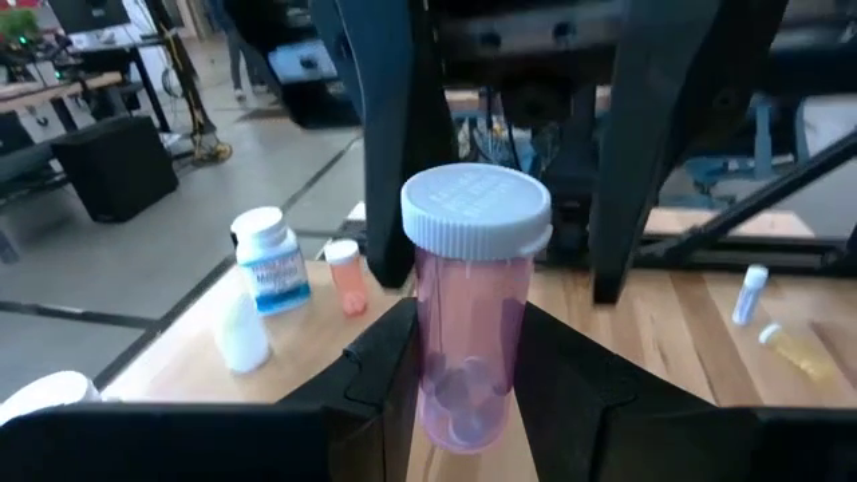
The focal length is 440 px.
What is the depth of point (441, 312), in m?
0.086
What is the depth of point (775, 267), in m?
0.581
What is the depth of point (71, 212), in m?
3.172
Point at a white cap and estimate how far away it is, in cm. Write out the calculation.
Position in the image: (474, 205)
Endpoints: (402, 212), (549, 212)
Span in pixels = 549 - 402 = 147 px
Actual span ≈ 2.7 cm
Distance = focal length · actual span / span in pixels = 440 · 2.7 / 147 = 8.1 cm
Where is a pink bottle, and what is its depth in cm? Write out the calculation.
Position in the image: (340, 249)
Endpoints: (339, 240), (354, 314)
Span in pixels = √((354 - 339)² + (314 - 240)²) = 76 px
Actual span ≈ 6.6 cm
Distance = focal length · actual span / span in pixels = 440 · 6.6 / 76 = 38.2 cm
